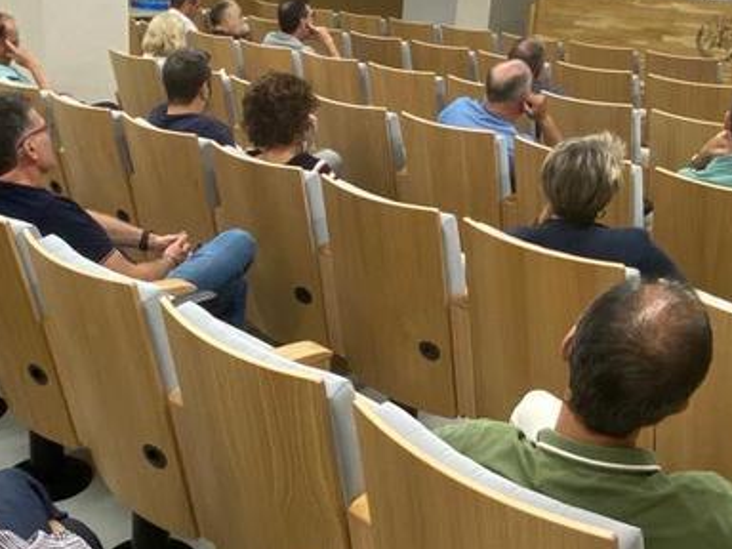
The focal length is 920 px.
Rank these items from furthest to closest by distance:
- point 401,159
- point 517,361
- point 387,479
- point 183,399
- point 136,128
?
point 401,159 → point 136,128 → point 517,361 → point 183,399 → point 387,479

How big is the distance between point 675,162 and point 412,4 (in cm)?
966

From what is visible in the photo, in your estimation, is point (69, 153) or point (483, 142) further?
point (69, 153)

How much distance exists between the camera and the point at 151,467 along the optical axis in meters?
1.96

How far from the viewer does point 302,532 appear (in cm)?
161

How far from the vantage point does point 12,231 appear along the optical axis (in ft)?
6.79

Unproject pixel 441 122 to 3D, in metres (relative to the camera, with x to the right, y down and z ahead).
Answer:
(0.31, -0.65, 3.94)

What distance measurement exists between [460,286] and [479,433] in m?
1.13

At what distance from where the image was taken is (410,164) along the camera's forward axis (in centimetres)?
378

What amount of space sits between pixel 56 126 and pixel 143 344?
2674 mm

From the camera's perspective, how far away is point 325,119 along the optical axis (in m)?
4.18

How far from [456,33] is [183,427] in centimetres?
612

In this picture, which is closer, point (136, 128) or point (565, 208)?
point (565, 208)

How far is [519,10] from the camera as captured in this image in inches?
428

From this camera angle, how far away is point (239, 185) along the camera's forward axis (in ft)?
9.84

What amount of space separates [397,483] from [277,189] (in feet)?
5.55

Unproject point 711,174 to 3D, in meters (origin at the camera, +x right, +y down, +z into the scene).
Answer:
(1.17, -0.34, 3.23)

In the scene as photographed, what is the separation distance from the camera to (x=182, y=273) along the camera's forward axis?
2.54m

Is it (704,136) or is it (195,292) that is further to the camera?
(704,136)

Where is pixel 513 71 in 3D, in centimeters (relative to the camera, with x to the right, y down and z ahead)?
(63, -87, 398)

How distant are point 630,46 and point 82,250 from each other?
6.62 metres

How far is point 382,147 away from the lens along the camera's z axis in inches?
156

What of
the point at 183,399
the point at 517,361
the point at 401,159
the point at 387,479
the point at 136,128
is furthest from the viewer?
the point at 401,159
